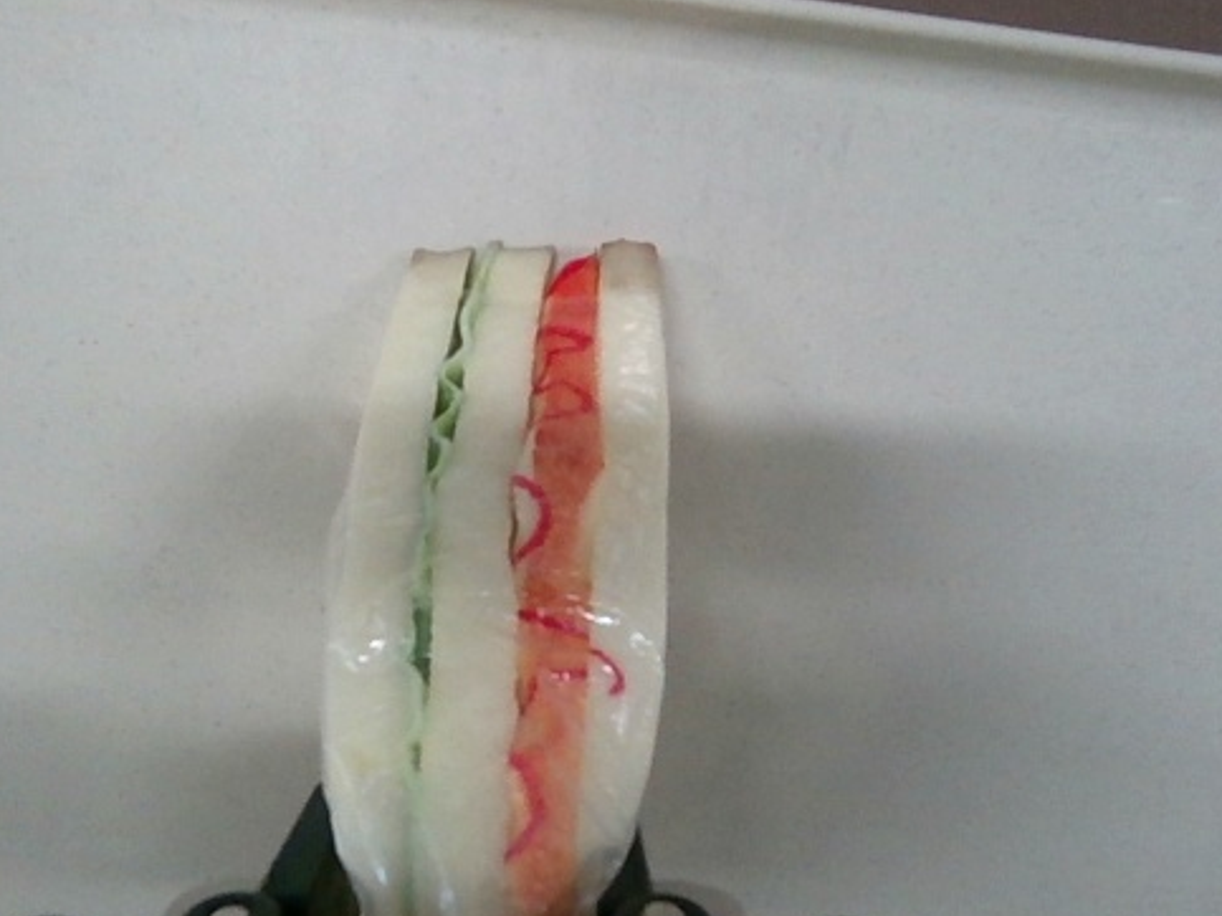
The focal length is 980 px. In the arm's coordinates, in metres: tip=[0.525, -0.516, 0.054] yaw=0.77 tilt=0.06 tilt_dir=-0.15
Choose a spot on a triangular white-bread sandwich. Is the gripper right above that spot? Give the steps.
Triangular white-bread sandwich: pixel (494, 684)
Where the gripper would land: (478, 833)
Error right in the picture ≈ 0.004 m
Error up in the picture ≈ 0.037 m
Picture right, in the arm's axes = (cos(yaw), sin(yaw)) = (cos(0.77), sin(0.77)) = (0.718, 0.696)
Picture up, in the arm's axes = (-sin(yaw), cos(yaw)) = (-0.696, 0.718)
Move = error right × picture right + error up × picture up = 0.004 × (0.718, 0.696) + 0.037 × (-0.696, 0.718) = (-0.023, 0.029) m
Target = tip + move = (0.525, -0.516) + (-0.023, 0.029) = (0.502, -0.487) m
Length of the move = √((-0.023)² + 0.029²) = 0.037 m
Lined up (within 0.02 m)? 0.037 ≥ 0.02, so no
